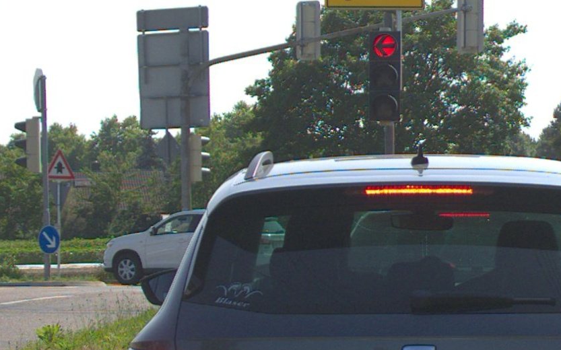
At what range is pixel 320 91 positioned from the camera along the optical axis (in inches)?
2759

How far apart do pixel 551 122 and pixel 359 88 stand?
6.96m

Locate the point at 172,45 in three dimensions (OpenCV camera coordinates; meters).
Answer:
(-2.58, -3.07, 55.36)

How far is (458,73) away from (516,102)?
197 cm

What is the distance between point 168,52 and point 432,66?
15.6m

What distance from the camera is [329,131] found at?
69.8m

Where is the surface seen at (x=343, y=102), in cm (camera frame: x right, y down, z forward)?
(191, -216, 6952)

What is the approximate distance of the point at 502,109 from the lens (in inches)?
2738

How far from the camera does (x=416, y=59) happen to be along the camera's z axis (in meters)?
69.6

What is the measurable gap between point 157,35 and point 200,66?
1.34m

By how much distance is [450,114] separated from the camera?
73.5 metres

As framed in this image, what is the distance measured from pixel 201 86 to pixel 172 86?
3.14 ft

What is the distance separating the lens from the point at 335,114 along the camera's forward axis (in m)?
74.4

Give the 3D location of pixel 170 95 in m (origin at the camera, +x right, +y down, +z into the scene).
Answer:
(-2.61, -1.87, 55.33)

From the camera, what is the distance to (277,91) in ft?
236

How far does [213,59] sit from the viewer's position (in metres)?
54.6

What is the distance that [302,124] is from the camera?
232ft
